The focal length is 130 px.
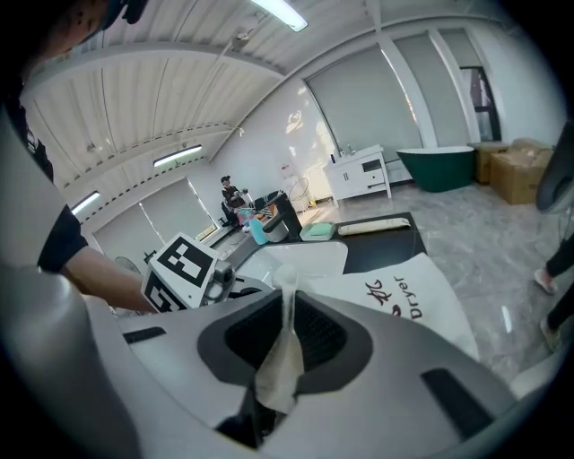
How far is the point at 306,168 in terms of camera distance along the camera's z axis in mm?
2801

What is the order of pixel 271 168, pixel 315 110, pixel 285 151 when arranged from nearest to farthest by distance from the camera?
1. pixel 315 110
2. pixel 285 151
3. pixel 271 168

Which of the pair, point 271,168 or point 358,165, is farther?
point 271,168

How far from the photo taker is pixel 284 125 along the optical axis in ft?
8.135

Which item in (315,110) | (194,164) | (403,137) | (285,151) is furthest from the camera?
(194,164)

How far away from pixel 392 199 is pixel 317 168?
1.561 m

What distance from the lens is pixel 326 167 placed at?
2.203m

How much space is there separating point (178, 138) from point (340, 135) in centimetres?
321.0

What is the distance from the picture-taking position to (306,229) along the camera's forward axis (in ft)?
1.668

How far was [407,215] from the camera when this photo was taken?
32.5cm

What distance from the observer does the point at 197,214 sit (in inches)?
159.35

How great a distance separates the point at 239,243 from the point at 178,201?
261.8 cm

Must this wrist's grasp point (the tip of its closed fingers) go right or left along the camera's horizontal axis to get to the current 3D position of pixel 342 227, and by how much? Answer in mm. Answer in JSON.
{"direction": "right", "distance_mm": 172}

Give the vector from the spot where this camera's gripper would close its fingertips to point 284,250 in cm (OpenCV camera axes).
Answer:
(-1.1, 4.5, 43.6)

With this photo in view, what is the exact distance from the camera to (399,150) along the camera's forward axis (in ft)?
5.440

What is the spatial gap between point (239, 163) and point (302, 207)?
92.86 inches

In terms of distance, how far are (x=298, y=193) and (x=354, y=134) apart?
5.384 feet

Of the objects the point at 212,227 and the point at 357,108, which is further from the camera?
the point at 212,227

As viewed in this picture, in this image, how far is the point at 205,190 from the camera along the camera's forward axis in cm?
420.5

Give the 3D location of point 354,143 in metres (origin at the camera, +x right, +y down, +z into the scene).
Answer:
(1.209, -1.529, 2.136)

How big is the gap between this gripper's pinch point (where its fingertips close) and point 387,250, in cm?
29.0

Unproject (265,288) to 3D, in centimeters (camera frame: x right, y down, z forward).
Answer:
(-3.8, 9.6, 19.7)

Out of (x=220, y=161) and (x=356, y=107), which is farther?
(x=220, y=161)

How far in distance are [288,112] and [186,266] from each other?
320.3 centimetres

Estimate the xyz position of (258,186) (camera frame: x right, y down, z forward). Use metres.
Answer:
(-0.882, -1.143, 3.773)

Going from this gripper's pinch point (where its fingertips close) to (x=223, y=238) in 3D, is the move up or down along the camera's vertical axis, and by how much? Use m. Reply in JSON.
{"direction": "down", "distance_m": 0.348}

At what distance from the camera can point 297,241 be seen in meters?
0.507
